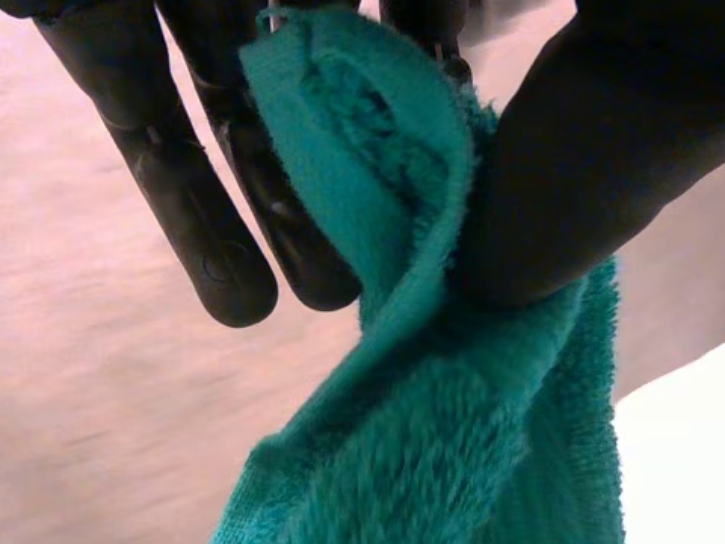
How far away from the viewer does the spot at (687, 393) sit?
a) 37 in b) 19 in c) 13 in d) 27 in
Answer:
d) 27 in
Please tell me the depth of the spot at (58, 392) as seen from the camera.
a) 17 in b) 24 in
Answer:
b) 24 in
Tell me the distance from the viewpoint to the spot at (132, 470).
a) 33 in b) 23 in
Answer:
b) 23 in
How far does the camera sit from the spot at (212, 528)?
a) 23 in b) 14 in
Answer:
a) 23 in
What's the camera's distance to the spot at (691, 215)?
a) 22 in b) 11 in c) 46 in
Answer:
c) 46 in
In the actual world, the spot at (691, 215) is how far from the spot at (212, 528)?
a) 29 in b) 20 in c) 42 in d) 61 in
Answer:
c) 42 in
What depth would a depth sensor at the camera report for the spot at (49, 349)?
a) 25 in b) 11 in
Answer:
a) 25 in
